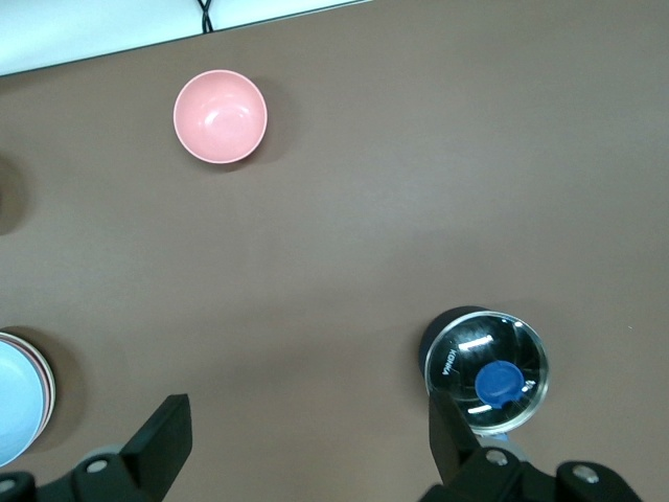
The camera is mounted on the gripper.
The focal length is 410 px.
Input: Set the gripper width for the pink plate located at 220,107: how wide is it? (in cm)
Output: 13.7
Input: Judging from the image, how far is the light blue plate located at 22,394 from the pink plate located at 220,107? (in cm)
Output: 53.7
